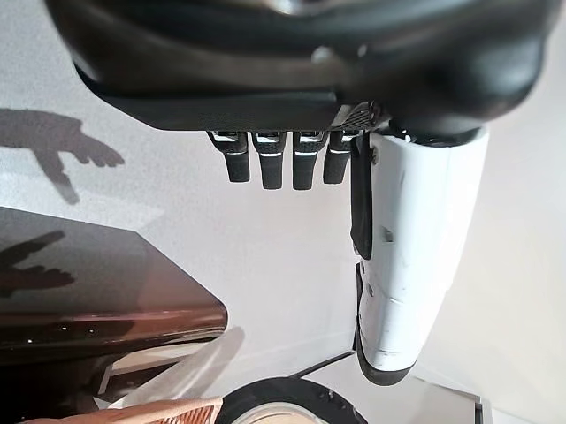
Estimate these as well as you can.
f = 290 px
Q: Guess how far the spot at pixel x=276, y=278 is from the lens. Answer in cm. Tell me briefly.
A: The depth of the spot at pixel x=276, y=278 is 102.6 cm.
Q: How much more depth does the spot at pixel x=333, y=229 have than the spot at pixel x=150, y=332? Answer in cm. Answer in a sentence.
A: The additional distance from the camera to the spot at pixel x=333, y=229, beyond the spot at pixel x=150, y=332, is 95.5 cm.
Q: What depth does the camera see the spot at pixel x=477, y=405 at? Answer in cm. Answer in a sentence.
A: In this image, the depth of the spot at pixel x=477, y=405 is roughly 114.3 cm.
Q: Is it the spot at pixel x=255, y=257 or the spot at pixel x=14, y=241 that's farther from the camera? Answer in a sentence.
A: Of the spot at pixel x=255, y=257 and the spot at pixel x=14, y=241, the one with the larger depth is the spot at pixel x=255, y=257.
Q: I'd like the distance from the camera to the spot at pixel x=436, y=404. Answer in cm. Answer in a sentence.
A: From where the picture was taken, the spot at pixel x=436, y=404 is about 113.4 cm away.
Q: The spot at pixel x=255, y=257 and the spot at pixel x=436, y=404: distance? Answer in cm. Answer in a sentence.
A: The direct distance between the spot at pixel x=255, y=257 and the spot at pixel x=436, y=404 works out to 96.2 cm.
